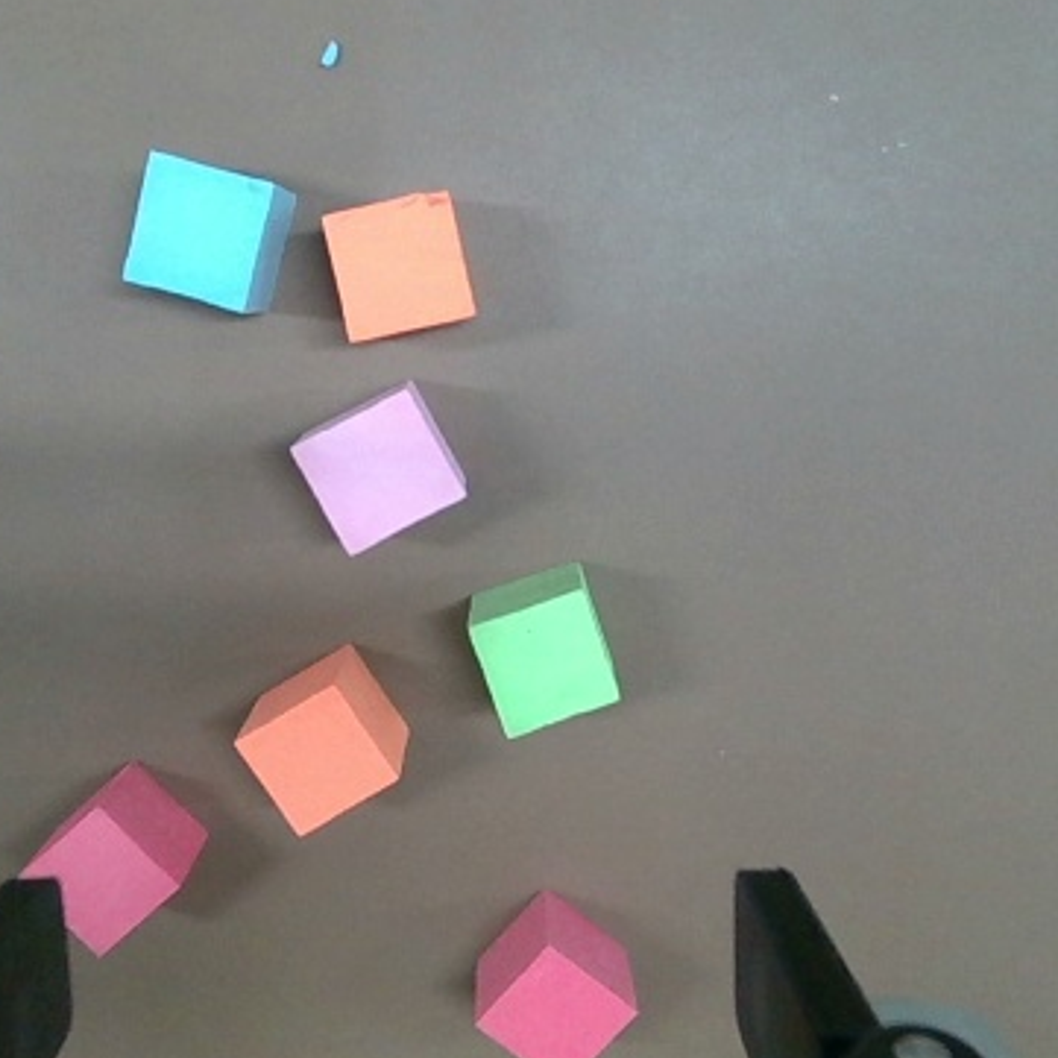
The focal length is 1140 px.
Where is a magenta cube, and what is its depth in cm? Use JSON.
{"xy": [124, 851], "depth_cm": 55.9}
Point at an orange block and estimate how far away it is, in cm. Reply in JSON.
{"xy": [326, 740], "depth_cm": 55.3}
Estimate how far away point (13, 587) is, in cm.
60.2
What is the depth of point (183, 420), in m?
0.590
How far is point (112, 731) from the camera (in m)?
0.616
